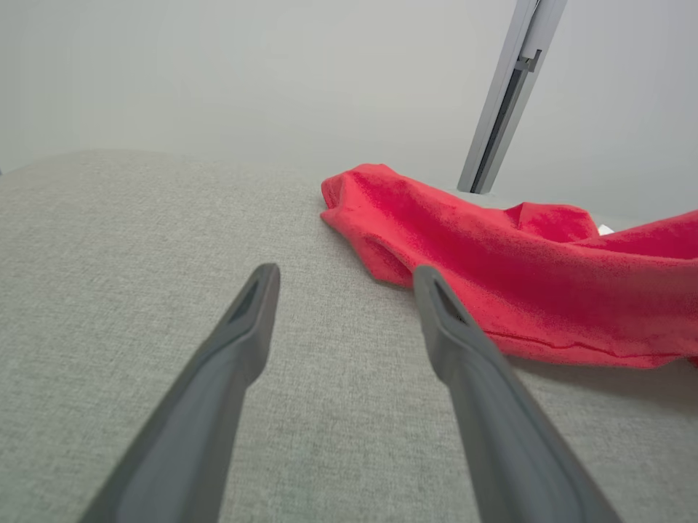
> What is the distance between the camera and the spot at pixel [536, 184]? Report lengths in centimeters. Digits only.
68.9
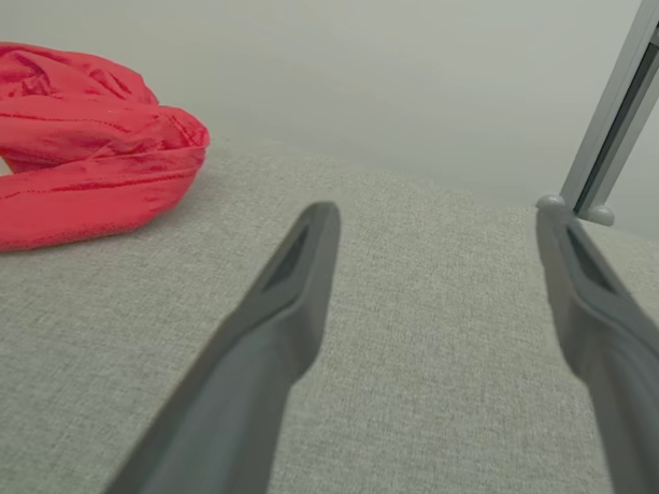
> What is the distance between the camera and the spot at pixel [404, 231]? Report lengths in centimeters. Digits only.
35.7
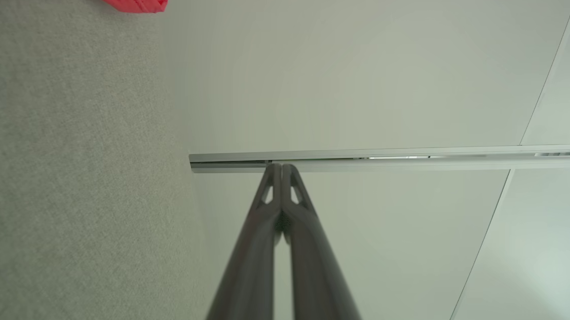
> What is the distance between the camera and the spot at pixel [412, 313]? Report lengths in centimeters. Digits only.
102.2
